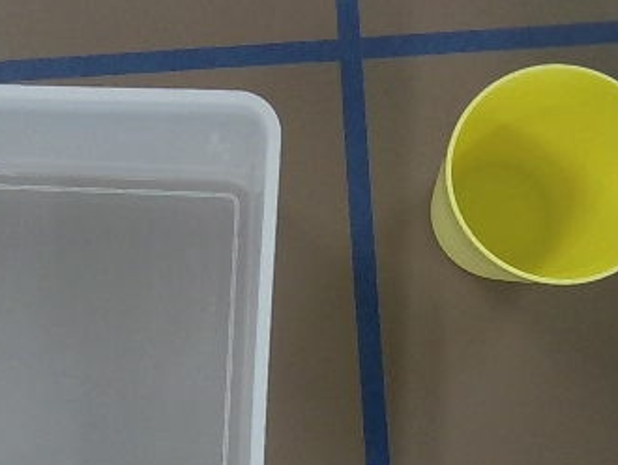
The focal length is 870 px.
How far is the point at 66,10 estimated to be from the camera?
388 millimetres

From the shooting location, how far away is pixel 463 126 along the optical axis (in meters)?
0.330

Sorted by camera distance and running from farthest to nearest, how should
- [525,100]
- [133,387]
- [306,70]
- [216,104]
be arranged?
[306,70], [133,387], [525,100], [216,104]

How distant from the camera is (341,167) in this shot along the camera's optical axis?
0.386 metres

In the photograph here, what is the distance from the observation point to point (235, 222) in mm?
378

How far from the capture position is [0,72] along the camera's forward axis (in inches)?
15.09

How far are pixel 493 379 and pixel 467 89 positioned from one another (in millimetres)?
127

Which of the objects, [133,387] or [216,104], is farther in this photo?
[133,387]

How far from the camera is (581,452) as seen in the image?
37.4 centimetres

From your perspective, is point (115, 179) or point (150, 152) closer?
point (150, 152)

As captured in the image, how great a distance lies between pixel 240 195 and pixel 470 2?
133 millimetres

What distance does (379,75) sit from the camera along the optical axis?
0.392 meters

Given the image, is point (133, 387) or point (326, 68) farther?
point (326, 68)

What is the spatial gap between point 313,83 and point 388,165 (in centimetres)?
4.9

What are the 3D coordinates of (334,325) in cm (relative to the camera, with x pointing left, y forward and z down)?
(-1.1, 37.6, 4.0)

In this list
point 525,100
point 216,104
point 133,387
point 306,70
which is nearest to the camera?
point 216,104

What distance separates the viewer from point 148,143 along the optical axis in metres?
0.332

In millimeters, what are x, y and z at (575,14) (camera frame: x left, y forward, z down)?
(-116, 401, -95)

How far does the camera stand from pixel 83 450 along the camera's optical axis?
0.361m

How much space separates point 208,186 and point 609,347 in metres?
0.183

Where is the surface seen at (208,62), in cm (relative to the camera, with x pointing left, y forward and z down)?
(4.5, 38.9, -7.5)

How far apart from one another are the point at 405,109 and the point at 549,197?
0.072m

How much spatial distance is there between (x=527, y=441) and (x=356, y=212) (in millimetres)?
120
